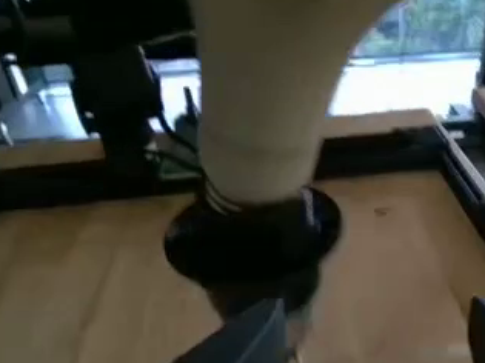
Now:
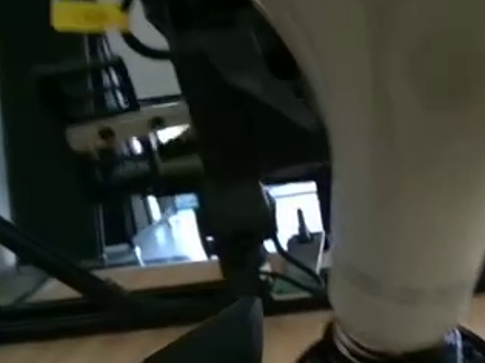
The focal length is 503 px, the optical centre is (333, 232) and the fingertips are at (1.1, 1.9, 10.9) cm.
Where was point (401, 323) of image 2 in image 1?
[256, 179]
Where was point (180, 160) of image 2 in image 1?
[47, 22]
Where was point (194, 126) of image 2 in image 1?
out of view
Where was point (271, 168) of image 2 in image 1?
[149, 35]
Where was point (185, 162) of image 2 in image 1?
[53, 24]
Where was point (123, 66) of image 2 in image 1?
out of view
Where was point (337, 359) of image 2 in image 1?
[209, 213]
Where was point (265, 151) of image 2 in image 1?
[140, 15]
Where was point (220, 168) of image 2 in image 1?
[93, 33]
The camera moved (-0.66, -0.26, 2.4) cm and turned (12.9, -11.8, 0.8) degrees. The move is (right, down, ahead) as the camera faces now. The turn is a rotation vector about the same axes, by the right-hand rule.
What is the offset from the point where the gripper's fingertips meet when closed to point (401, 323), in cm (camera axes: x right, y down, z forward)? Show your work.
Same point in image 1: (256, 179)
Lens distortion: small
Without the rotation = (256, 179) rotated by (-12.9, 11.8, -0.8) degrees = (361, 293)
Disparity in x = 361 - 401 = -40 px
Pixels from centre = 361 - 333 = 28 px
Depth = (focal length * move right - pixels from centre * move ahead) / disparity = (503 * (-0.66) - 28 * 2.4) / (-40) = (-331.98 - 67.2) / (-40) = -399.18 / (-40) = 10.0 cm
Right of the camera = (x - centre x) * depth / focal length = (401 - 333) * 10.0 / 503 = 1.4 cm
Down from the camera = (y - centre y) * depth / focal length = (323 - 232) * 10.0 / 503 = 1.8 cm
From the fingertips = (right, down, depth) - fingertips = (1.4, 1.8, 10.0) - (1.1, 1.9, 10.9) = (0.3, -0.1, -0.9) cm
Is that point where the fingertips would close? yes
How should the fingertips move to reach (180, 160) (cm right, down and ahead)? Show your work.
Same point in image 1: (47, 22)
Lens distortion: small
Without the rotation = (47, 22) rotated by (-12.9, 11.8, -0.8) degrees = (182, 160)
Disparity in x = 182 - 180 = 2 px, too small to triangulate
Depth by eye: about 20.8 cm
Right of the camera = (x - centre x) * depth / focal length = (180 - 333) * 20.8 / 503 = -6.3 cm
Down from the camera = (y - centre y) * depth / focal length = (160 - 232) * 20.8 / 503 = -3.0 cm
From the fingertips = (right, down, depth) - fingertips = (-6.3, -3.0, 20.8) - (1.1, 1.9, 10.9) = (-7.4, -4.9, 9.9) cm
Is that point where the fingertips would close? no
